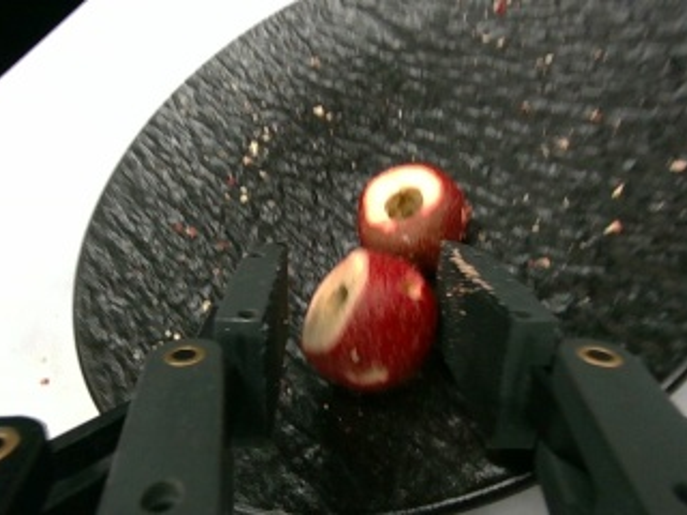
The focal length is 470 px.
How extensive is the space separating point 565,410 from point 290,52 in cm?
18.4

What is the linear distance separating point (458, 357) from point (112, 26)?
394mm

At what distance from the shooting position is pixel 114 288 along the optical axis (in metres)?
0.16

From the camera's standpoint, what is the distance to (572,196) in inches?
4.69

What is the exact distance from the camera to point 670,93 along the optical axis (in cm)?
11.7

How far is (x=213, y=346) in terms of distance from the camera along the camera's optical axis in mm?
69

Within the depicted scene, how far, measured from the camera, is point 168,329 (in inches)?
5.72

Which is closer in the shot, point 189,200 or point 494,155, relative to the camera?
point 494,155

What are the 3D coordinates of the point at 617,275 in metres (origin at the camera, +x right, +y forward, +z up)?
(0.058, 0.101, -0.004)

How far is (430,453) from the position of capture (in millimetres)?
78

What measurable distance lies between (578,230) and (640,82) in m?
0.04

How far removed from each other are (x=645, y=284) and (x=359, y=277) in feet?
0.19

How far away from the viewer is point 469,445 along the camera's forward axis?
0.251 ft

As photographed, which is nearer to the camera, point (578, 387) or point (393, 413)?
point (578, 387)

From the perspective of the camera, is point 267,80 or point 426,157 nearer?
point 426,157

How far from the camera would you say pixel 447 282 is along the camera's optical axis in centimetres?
9.1

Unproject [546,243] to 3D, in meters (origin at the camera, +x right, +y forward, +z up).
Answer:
(0.050, 0.116, 0.003)

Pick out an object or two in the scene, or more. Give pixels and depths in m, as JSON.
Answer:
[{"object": "plate", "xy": [572, 119], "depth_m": 0.131}]
